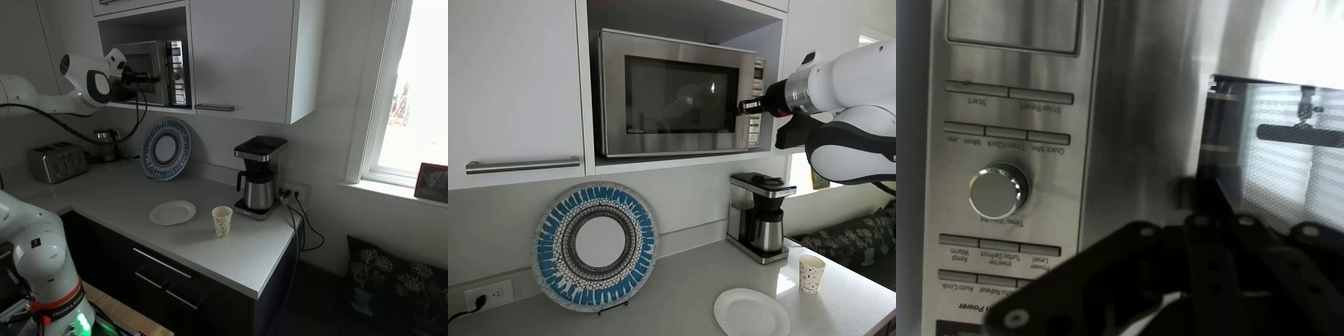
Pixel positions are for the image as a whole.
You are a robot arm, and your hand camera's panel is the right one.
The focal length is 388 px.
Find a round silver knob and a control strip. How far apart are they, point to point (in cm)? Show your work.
Round silver knob: pixel (995, 194), depth: about 20.3 cm
Control strip: pixel (1013, 71), depth: about 20.5 cm
Difference across the image: about 6.6 cm
Depth difference = 20.5 - 20.3 = 0.2 cm
Straight-line distance = sqrt(difference across the image^2 + depth difference^2) = sqrt(6.6^2 + 0.2^2) = 6.6 cm
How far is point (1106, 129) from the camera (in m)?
0.212
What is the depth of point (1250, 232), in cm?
11.8
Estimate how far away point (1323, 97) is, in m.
0.210
